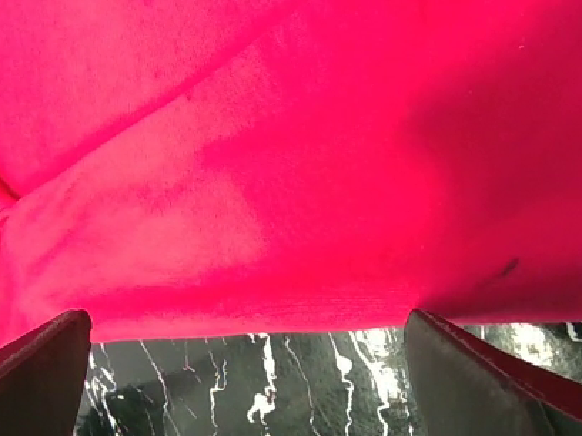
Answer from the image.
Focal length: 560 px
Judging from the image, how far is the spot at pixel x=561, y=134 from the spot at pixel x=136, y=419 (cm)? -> Straight line: 28.4 cm.
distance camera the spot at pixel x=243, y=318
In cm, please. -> About 21.4 cm.
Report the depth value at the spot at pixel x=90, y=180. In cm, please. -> It's 27.1 cm away.
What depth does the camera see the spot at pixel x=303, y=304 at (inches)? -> I'd say 7.6 in.
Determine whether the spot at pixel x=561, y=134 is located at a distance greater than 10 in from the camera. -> No.
